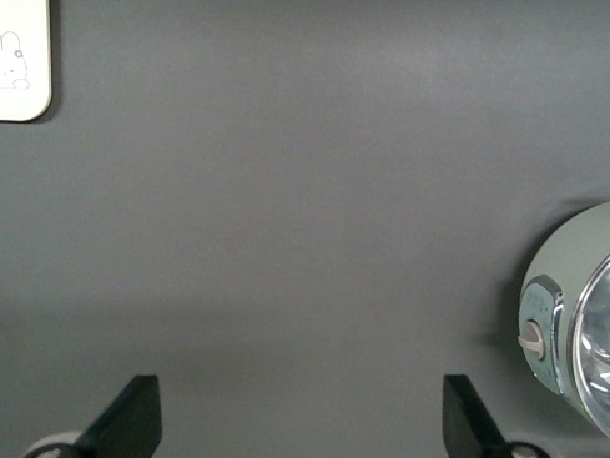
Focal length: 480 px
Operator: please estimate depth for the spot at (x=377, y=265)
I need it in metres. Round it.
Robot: 0.57
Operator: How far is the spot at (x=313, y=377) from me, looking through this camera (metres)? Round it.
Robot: 0.60
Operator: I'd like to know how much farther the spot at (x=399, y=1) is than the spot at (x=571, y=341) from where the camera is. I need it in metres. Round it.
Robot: 0.10
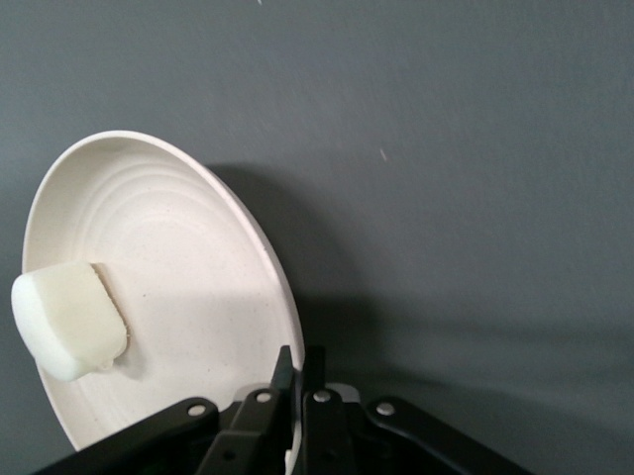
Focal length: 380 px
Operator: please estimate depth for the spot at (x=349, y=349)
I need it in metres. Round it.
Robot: 0.18
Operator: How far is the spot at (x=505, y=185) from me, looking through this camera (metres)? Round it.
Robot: 0.14
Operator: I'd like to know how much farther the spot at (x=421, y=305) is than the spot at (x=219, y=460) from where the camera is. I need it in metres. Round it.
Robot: 0.07
